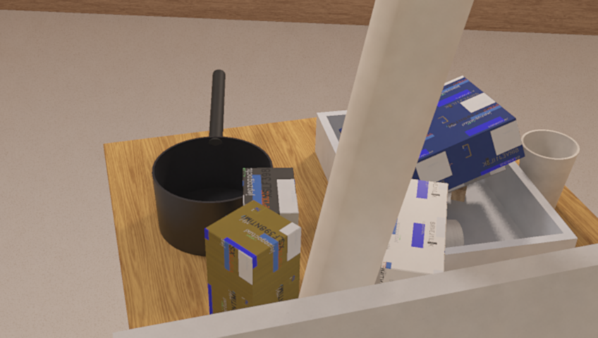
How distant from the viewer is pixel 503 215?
1148mm

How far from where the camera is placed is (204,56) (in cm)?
350.5

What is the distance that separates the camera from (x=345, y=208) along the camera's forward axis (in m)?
0.547

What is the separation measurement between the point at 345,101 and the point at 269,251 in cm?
245.8

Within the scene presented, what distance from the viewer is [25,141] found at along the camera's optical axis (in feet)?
9.368

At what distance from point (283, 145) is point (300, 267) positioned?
1.043 feet

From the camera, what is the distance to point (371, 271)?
0.588 metres

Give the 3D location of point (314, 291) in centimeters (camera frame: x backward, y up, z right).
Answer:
(-61.0, -9.9, 1.3)

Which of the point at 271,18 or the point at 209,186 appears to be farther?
the point at 271,18

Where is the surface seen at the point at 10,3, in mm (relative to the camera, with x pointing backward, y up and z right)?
(-3888, 849, -1472)

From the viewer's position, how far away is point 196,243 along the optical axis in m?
1.045

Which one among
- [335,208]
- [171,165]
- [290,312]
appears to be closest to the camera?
[290,312]

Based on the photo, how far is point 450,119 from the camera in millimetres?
1051

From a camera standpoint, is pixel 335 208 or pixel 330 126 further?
pixel 330 126

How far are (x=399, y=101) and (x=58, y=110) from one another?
2785 millimetres

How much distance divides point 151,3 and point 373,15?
11.638 feet

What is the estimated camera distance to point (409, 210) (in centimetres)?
79.1
